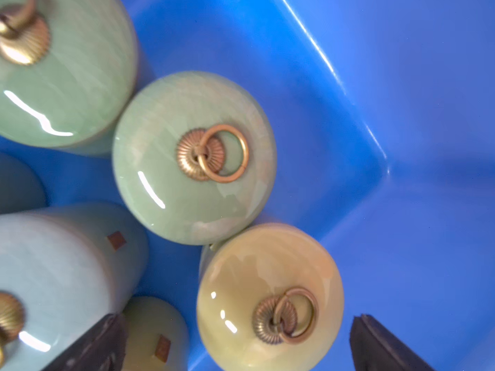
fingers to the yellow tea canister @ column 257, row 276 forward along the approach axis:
2.3 cm
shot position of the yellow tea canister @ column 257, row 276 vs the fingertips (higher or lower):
higher
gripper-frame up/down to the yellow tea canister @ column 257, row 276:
0.4 cm up
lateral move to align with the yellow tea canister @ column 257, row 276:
0.6 cm right
